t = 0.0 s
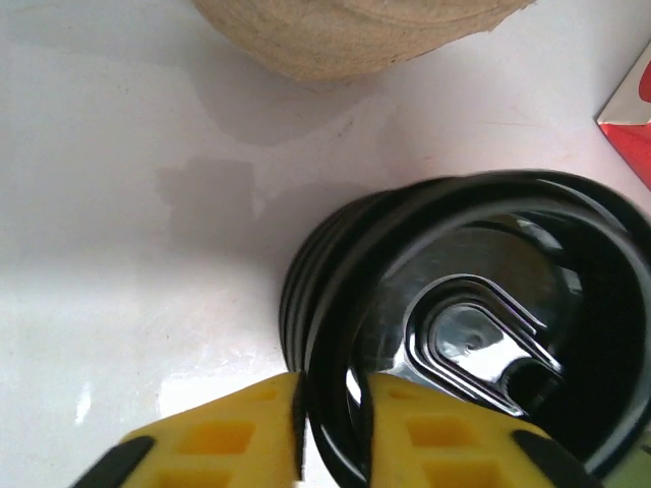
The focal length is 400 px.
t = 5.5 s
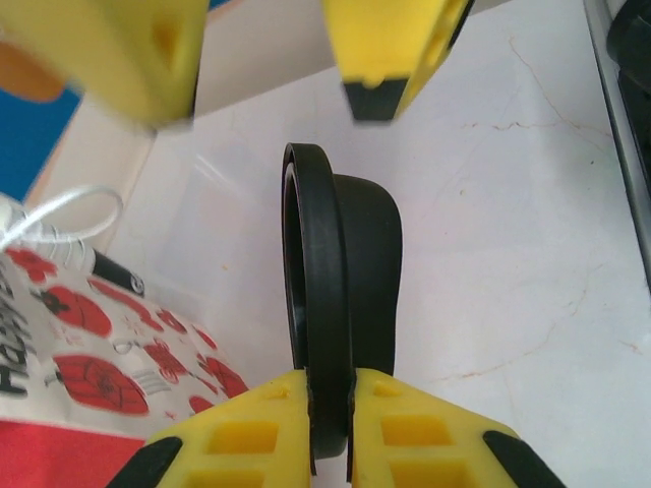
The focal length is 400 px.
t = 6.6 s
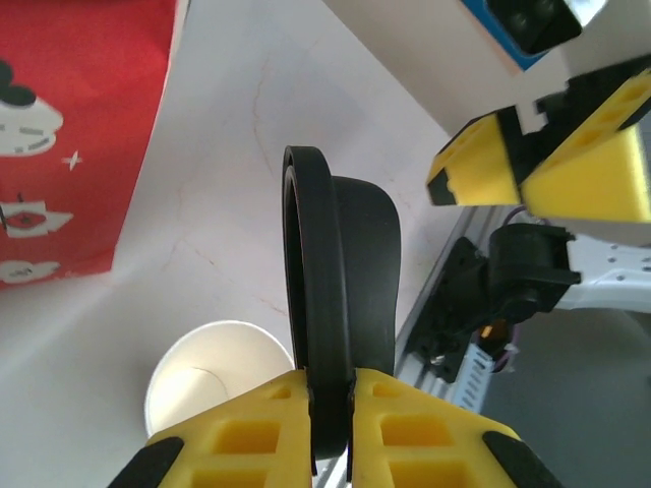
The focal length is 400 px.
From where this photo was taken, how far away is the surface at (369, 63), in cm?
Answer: 61.0 centimetres
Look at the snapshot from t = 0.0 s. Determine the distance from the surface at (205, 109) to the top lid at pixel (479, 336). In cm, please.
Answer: 11.5 centimetres
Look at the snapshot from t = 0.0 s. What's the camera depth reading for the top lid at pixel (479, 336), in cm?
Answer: 12.5 centimetres
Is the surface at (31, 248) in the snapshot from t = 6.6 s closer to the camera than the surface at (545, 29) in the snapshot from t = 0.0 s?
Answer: no
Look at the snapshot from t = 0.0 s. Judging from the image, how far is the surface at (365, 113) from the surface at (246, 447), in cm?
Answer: 12.1 centimetres
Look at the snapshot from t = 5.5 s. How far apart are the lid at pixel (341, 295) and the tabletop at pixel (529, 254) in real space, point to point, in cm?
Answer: 28.9 centimetres
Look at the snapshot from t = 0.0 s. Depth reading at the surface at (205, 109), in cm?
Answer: 13.3 centimetres
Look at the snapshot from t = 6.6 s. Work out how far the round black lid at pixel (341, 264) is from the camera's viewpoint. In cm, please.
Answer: 8.1 centimetres
